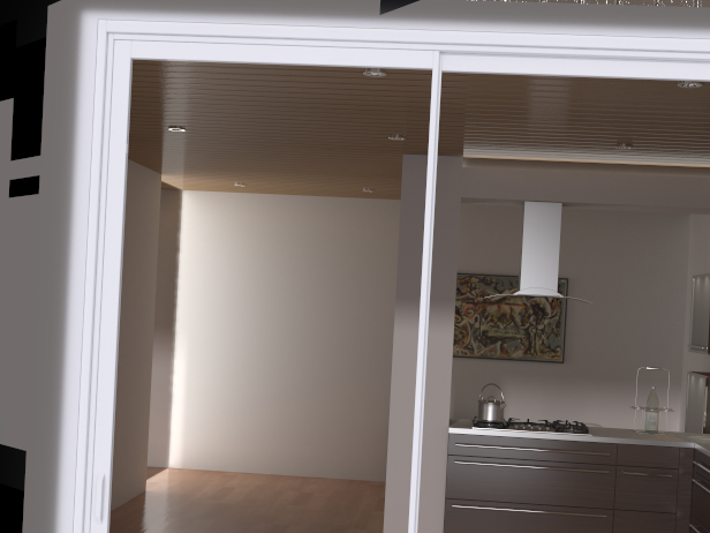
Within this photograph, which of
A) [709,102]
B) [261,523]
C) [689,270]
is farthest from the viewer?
[689,270]

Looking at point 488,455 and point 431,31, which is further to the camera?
point 488,455

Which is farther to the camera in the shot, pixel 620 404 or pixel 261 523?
pixel 620 404

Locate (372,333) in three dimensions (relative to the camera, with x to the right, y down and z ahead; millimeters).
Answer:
(171, 647, 9774)

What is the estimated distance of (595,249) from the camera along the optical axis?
960cm

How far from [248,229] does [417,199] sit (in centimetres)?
342

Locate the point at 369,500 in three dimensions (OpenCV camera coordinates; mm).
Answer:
(124, 2018, 8754)

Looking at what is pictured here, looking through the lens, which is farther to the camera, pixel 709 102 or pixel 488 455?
pixel 488 455

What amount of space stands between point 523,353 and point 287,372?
227cm

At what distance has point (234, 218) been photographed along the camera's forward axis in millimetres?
9953

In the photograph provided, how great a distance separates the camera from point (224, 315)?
9.92m

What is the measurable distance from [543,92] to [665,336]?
540 cm

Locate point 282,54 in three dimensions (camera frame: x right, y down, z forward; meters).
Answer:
(-0.24, -0.71, 3.47)

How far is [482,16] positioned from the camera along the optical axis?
3384 millimetres

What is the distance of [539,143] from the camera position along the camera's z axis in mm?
6128

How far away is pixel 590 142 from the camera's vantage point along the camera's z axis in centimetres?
598

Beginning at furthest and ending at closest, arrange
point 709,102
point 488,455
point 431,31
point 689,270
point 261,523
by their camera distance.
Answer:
point 689,270, point 261,523, point 488,455, point 709,102, point 431,31

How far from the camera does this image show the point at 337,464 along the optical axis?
975 centimetres

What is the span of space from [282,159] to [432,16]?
4.14 metres

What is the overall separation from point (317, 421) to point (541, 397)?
2.15 meters

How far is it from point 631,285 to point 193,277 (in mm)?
4187

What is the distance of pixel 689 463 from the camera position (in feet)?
21.4

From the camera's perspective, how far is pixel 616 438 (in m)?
6.57
